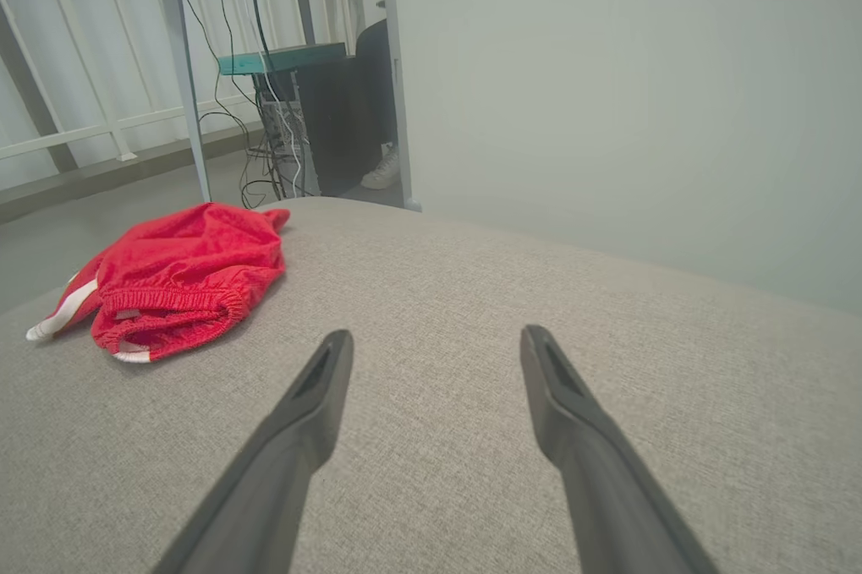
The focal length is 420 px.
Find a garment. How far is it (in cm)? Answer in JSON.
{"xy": [178, 279], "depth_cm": 31.8}
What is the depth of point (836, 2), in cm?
40.7
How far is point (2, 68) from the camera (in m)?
1.371
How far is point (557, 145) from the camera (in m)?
0.646
